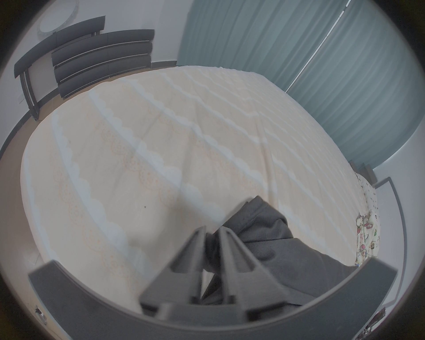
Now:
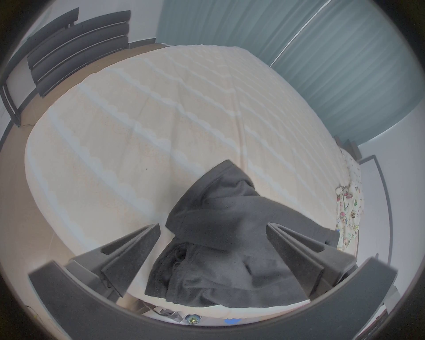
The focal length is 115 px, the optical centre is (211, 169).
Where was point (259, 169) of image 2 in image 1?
[289, 210]
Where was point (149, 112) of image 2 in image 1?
[159, 131]
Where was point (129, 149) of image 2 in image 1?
[126, 177]
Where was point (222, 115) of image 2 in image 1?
[246, 141]
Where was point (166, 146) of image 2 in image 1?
[174, 177]
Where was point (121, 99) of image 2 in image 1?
[130, 113]
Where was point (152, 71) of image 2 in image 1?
[169, 87]
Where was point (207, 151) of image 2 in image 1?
[228, 187]
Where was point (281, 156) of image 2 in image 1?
[309, 190]
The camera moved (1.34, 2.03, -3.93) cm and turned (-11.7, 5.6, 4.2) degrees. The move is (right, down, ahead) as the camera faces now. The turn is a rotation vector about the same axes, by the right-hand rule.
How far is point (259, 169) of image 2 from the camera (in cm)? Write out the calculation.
In image 1: (289, 210)
Lens distortion: too large to triangulate
Depth by eye ≈ 20.5 cm
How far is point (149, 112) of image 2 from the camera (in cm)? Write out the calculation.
In image 1: (159, 131)
Lens distortion: too large to triangulate
Depth by eye ≈ 15.9 cm
